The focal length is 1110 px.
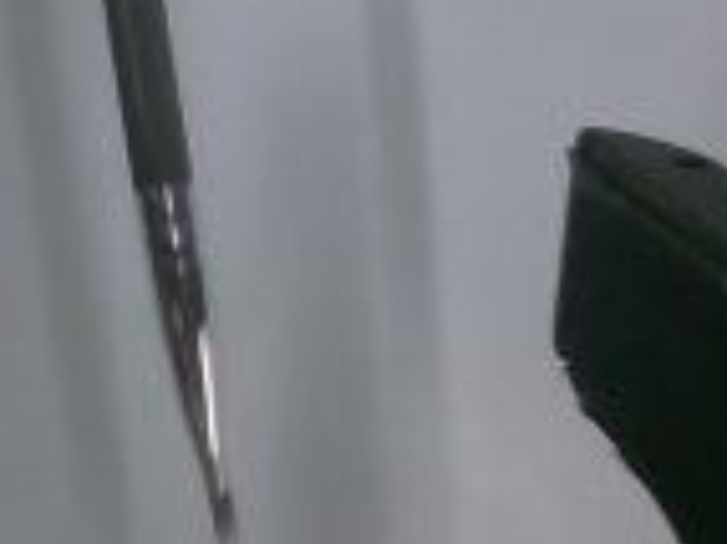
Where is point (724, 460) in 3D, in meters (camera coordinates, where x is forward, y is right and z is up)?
(0.084, 0.024, -0.013)

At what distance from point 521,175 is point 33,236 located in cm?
7.1

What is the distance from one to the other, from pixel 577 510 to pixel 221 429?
5.2 cm

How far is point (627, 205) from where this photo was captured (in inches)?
3.64

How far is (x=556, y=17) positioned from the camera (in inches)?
6.54

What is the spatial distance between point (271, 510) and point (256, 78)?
0.062m

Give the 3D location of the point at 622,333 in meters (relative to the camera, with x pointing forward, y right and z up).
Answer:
(0.096, 0.020, -0.005)

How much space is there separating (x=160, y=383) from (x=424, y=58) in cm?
6.1

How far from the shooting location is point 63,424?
158 millimetres

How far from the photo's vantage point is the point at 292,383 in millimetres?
163

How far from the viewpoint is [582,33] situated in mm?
167

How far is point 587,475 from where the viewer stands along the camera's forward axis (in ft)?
0.559

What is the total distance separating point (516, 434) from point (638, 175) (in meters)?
0.081

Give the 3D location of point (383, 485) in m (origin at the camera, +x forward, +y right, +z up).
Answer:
(0.166, 0.002, -0.030)

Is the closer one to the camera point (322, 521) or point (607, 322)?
point (607, 322)

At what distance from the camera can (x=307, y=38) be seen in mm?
161

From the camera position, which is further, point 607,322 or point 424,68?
point 424,68

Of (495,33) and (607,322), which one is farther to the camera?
(495,33)

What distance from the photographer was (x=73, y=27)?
0.508 ft

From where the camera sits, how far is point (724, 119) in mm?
171
